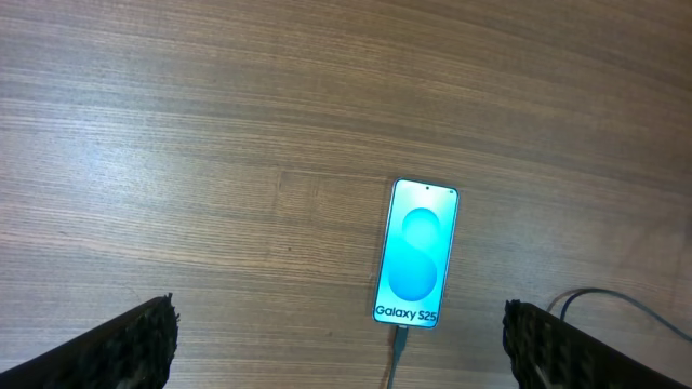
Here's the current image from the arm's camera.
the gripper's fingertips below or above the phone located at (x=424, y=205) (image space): below
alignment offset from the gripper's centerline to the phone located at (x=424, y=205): 7.9 centimetres right, 9.4 centimetres down
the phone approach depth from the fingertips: 24.5 centimetres
